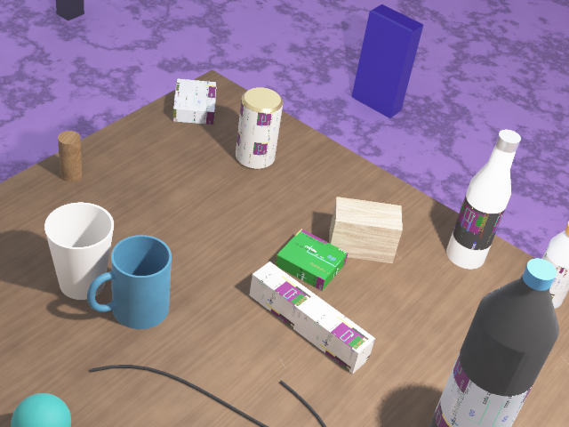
the surface at <204, 82> observed depth: 1.5 metres
est. distance the bottle at <501, 352> to the can at <259, 127>: 0.6 metres
camera depth of the box at <311, 259>: 1.3 metres
the bottle at <501, 352> camera range: 0.9 metres
farther target (the surface at <83, 66>, the can at <259, 127>): the surface at <83, 66>
est. distance the cylinder at <69, 156> to the box at <311, 259>: 0.4 metres
